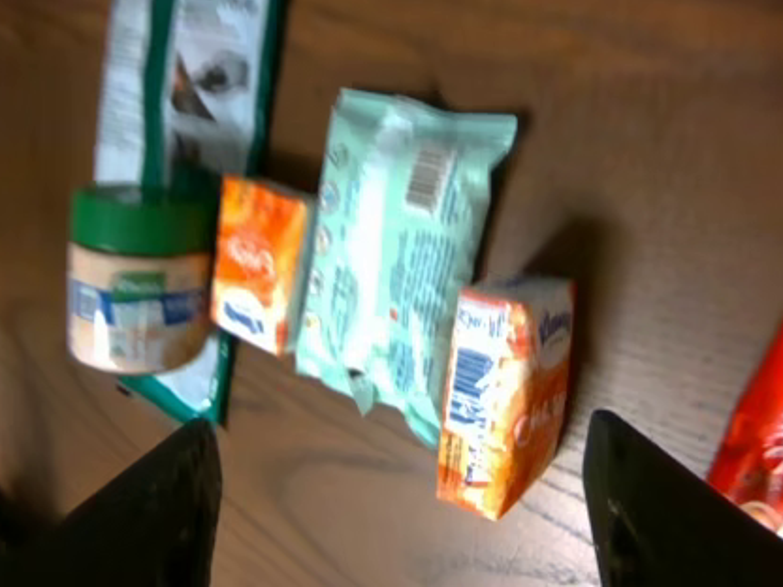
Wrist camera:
**Starting above the blue-green packet @ column 416, row 155, does the gripper need to move right in the image to reach the green cap @ column 130, row 221?**
No

**Is the green cap @ column 130, row 221 inside a full-height crop that spans from the image's left edge to the gripper?**
Yes

